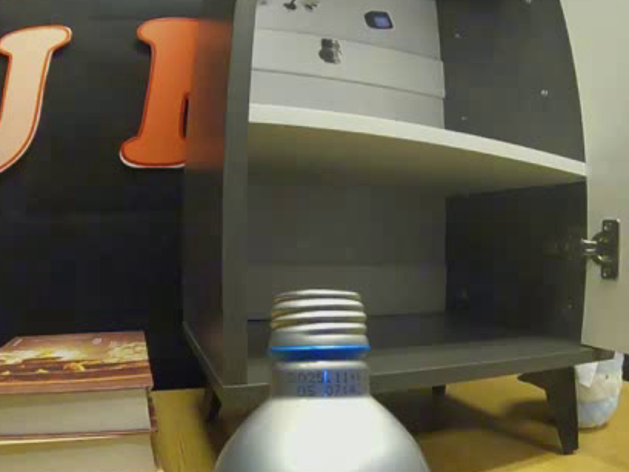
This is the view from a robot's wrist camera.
(1) I want to know how far the spot at (223, 271) is from the spot at (539, 51). Give it in cm. No need to be exact. Just the number.
Solution: 48
(2) How far off is the spot at (308, 122) from whoever took this picture, in cm? No need to be exact. Just the number.
Solution: 33
(3) Under 6.4 cm from the camera, the spot at (314, 308)?
Solution: no
(4) Checking: how far is the spot at (149, 183) from my camera right now, in cm? No need to be exact. Just the number.
Solution: 70
(5) Which is nearest the camera out of the spot at (494, 149) and the spot at (189, 36)?
Solution: spot at (494, 149)
(6) What distance separates the spot at (539, 51) from the camera, in cm? No need to be exact. Just the number.
Solution: 52
